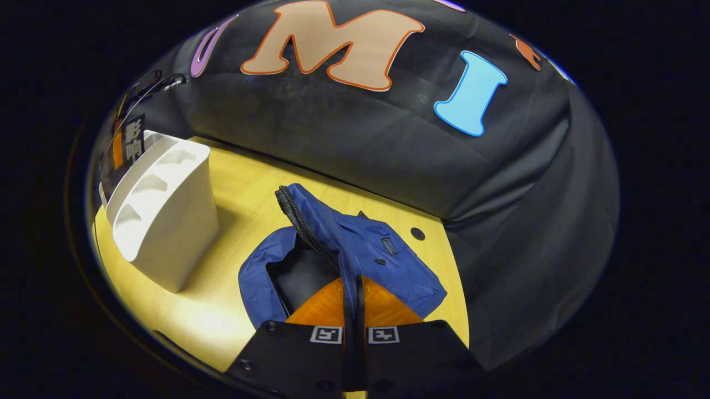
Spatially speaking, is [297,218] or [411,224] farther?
[411,224]

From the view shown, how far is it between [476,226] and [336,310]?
0.72 metres

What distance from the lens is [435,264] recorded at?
447 mm

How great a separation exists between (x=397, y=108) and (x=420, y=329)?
45.3 centimetres

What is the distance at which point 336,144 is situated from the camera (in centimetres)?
44.8

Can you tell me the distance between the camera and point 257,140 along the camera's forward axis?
0.44m

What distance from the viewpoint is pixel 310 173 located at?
0.57 meters

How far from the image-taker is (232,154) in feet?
1.58

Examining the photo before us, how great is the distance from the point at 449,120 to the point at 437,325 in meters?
0.47

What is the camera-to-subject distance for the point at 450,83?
0.941ft

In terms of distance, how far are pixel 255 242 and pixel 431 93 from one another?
0.55m

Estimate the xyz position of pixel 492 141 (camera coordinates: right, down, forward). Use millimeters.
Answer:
(396, -209, 366)

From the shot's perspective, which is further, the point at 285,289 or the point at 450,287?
the point at 450,287

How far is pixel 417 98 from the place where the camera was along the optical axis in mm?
334

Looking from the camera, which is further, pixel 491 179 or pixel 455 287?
pixel 491 179

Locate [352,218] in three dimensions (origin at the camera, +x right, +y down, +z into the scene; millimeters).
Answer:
(-9, 38, 443)

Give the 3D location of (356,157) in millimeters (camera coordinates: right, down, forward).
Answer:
(3, -149, 474)

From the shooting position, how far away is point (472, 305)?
61.0 cm

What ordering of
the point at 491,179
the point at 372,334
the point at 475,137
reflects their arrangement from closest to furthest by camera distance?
the point at 372,334 → the point at 475,137 → the point at 491,179

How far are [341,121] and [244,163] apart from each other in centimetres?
34.2

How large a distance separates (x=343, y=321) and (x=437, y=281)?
1.170ft

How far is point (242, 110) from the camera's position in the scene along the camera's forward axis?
0.35 meters

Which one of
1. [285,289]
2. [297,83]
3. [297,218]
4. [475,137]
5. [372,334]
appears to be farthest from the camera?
[475,137]
